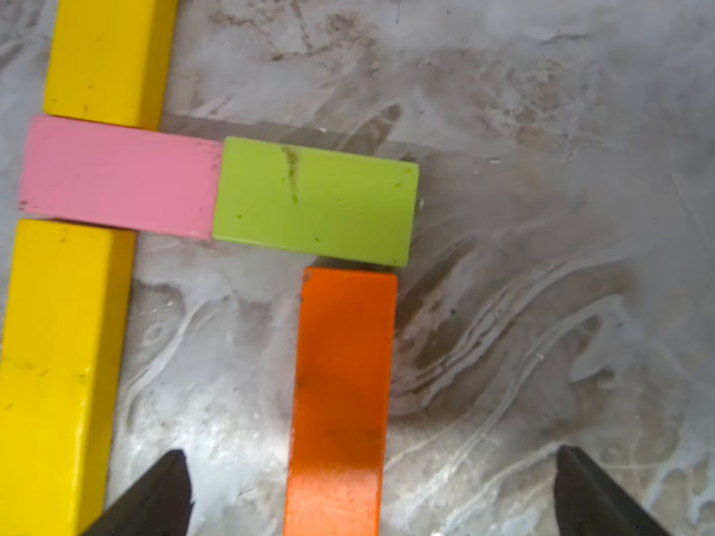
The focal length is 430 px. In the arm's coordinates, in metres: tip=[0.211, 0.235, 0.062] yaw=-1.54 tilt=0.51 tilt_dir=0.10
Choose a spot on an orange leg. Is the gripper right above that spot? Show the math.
Orange leg: pixel (342, 423)
Going straight down, the gripper lands at: (382, 414)
Error right in the image ≈ -0.012 m
Error up in the image ≈ -0.003 m
Image right, in the arm's axes = (cos(yaw), sin(yaw)) = (cos(-1.54), sin(-1.54)) = (0.031, -1.000)
Image up, in the arm's axes = (-sin(yaw), cos(yaw)) = (1.000, 0.031)
Move = error right × image right + error up × image up = -0.012 × (0.031, -1.000) + (-0.003) × (1.000, 0.031) = (-0.003, 0.012) m
Goal = tip + move = (0.211, 0.235) + (-0.003, 0.012) = (0.208, 0.247) m
Distance to move = √((-0.003)² + 0.012²) = 0.012 m
Lined up (within 0.02 m)? 0.012 < 0.02, so yes
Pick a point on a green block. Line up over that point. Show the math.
Green block: pixel (314, 202)
Going straight down, the gripper lands at: (382, 414)
Error right in the image ≈ -0.020 m
Error up in the image ≈ 0.060 m
Image right, in the arm's axes = (cos(yaw), sin(yaw)) = (cos(-1.54), sin(-1.54)) = (0.031, -1.000)
Image up, in the arm's axes = (-sin(yaw), cos(yaw)) = (1.000, 0.031)
Move = error right × image right + error up × image up = -0.020 × (0.031, -1.000) + 0.060 × (1.000, 0.031) = (0.059, 0.022) m
Goal = tip + move = (0.211, 0.235) + (0.059, 0.022) = (0.270, 0.257) m
Distance to move = √(0.059² + 0.022²) = 0.063 m
Lined up before the move (within 0.02 m)? 0.063 ≥ 0.02, so no
